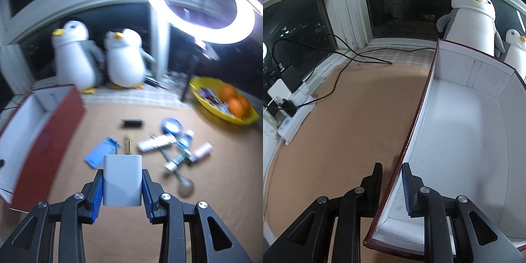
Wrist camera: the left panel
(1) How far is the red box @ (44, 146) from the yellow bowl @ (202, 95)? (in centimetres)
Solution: 45 centimetres
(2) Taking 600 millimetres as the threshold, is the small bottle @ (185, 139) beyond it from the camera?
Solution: no
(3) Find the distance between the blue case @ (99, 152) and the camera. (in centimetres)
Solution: 27 centimetres
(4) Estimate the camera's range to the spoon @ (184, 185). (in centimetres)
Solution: 22 centimetres
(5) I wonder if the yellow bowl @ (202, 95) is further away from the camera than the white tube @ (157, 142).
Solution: yes
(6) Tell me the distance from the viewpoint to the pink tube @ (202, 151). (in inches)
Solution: 10 inches
